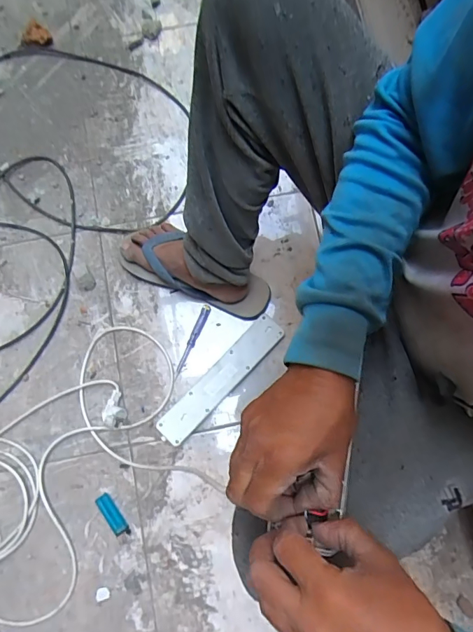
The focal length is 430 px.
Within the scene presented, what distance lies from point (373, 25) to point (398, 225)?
627 mm

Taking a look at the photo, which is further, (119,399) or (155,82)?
(155,82)

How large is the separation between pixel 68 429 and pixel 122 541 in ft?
0.669

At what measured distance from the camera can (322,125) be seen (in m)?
0.411

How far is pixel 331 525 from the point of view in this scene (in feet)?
1.026

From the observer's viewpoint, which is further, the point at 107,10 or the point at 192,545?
the point at 107,10

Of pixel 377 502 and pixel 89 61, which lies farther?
pixel 89 61

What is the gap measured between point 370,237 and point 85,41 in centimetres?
85.7

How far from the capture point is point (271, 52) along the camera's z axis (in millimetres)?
372

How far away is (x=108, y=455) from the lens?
28.62 inches

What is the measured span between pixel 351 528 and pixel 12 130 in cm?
91.2

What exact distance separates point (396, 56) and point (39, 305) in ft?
2.595

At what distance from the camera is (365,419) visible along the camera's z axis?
0.410 m

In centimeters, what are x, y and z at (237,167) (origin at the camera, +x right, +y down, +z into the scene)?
(0.1, -17.3, 49.9)

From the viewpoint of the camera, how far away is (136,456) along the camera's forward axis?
730mm

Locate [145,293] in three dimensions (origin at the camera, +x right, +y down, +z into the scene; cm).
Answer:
(-16.4, -4.1, 77.6)

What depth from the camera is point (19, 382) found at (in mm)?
750

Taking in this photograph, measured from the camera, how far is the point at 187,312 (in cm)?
77.5

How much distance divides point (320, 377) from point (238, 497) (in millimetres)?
107

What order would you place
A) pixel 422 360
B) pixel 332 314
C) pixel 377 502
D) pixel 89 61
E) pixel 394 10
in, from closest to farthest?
pixel 332 314 < pixel 377 502 < pixel 422 360 < pixel 394 10 < pixel 89 61

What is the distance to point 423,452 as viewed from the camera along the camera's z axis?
0.407 m

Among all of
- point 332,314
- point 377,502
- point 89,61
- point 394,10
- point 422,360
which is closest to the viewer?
point 332,314

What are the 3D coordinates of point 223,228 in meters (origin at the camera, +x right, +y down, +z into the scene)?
(-0.018, -0.119, 0.588)
